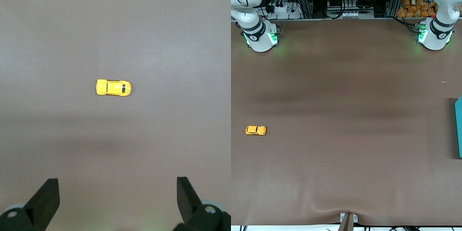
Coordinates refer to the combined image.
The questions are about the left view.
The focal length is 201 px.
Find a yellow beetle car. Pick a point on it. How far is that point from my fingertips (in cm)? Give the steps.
Where the fingertips would meet: pixel (118, 180), depth ≈ 16.4 cm
Yellow beetle car: pixel (113, 87), depth ≈ 58.9 cm
Ahead = object depth − fingertip depth = 58.9 − 16.4 = 42.5 cm
Right of the fingertips ≈ -4.2 cm
Down from the fingertips ≈ -11.8 cm
Distance = √(ahead² + right² + down²) = √(42.5² + (-4.2)² + (-11.8)²) = 44.3 cm
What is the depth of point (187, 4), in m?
0.583
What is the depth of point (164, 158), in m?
0.647
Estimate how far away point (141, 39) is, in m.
0.603
